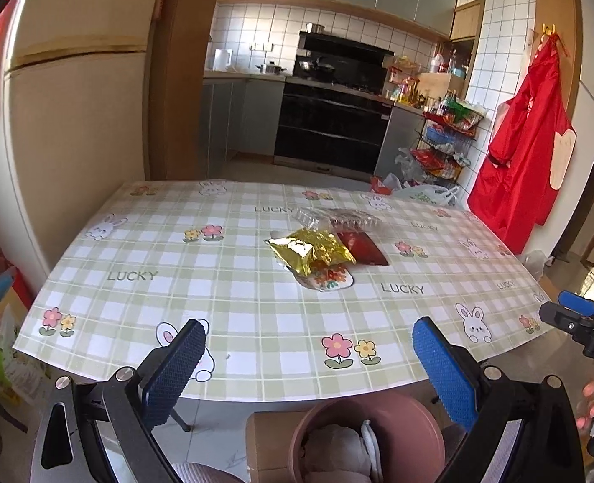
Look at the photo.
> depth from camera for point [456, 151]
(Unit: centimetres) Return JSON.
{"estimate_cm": 142.7}
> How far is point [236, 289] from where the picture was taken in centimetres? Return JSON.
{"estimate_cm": 37.9}
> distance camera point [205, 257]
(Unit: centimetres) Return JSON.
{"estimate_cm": 42.2}
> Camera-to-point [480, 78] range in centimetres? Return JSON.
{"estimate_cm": 121.6}
